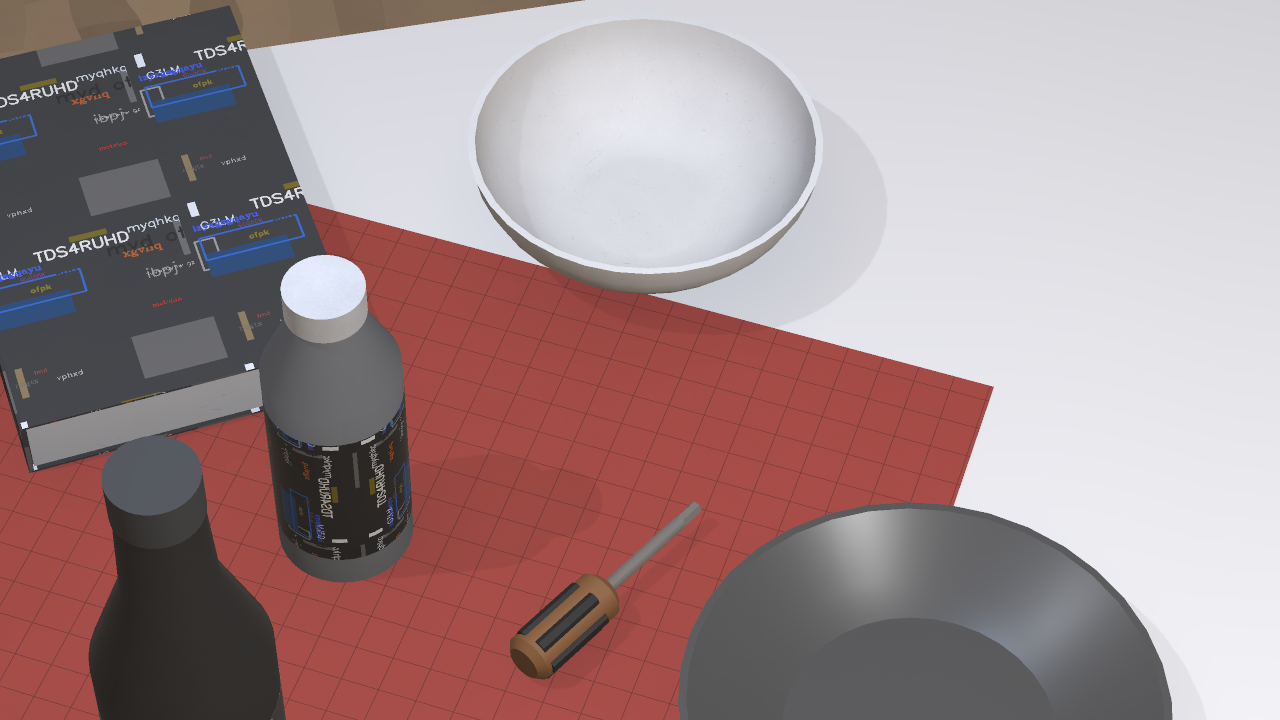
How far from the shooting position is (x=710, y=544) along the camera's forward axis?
3.939 feet

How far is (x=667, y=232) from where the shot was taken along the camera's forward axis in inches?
51.06

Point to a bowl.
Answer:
(645, 152)

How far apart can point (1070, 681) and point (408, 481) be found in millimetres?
259

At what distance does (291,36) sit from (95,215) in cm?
99.1

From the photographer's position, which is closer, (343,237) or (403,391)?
(403,391)

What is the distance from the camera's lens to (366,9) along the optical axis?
7.414 feet

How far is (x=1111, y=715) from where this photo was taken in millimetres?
1138

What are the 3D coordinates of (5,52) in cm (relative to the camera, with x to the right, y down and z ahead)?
(-45.5, -22.1, 222.6)

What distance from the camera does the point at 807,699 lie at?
45.34 inches

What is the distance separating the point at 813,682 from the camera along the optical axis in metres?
1.156

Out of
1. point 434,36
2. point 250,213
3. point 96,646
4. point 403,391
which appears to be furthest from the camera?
point 434,36

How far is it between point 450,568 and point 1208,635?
290 mm

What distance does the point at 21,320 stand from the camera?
4.035 feet

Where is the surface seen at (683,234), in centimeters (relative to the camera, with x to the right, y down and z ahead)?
(1.8, -5.2, 129.6)

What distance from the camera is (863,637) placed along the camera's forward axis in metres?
1.170

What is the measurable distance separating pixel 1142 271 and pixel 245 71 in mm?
388

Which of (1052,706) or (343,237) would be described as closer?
(1052,706)
